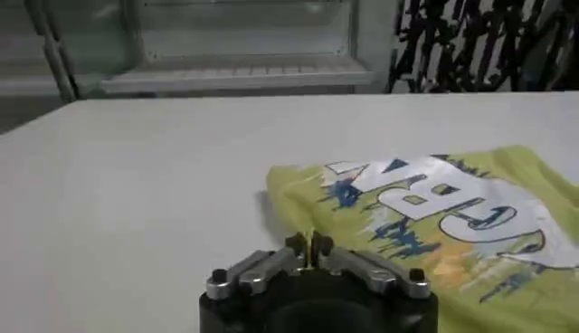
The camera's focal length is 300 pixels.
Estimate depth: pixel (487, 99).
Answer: About 21.1 inches.
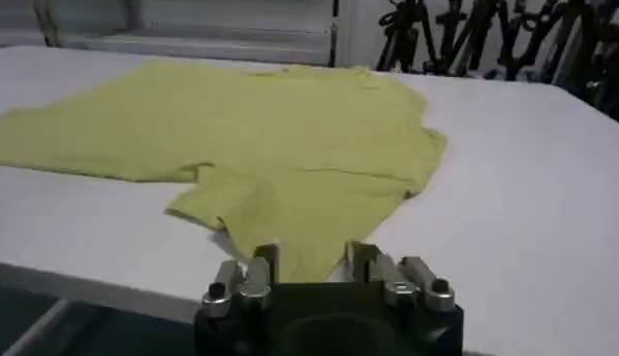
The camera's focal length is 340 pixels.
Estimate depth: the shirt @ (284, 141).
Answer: About 14.8 inches.
